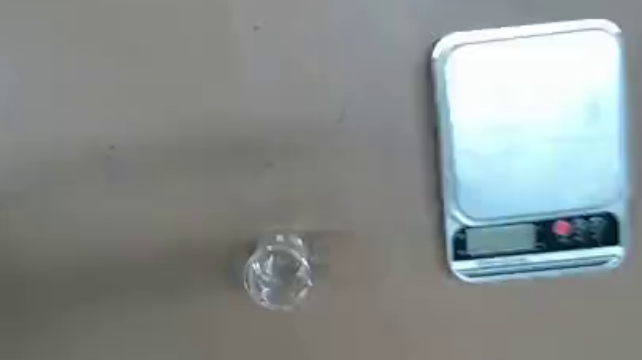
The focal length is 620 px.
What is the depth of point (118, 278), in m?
0.528
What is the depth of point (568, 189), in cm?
48.9
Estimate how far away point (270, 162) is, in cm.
51.2
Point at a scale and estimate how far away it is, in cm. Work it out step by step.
Position in the image: (528, 95)
Opposite edges: (525, 26), (543, 274)
Size in pixels = √((543 − 525)² + (274 − 26)²) = 249 px
True size ≈ 20.6 cm
Depth = focal length × true size / size in pixels = 620 × 20.6 / 249 = 51.3 cm
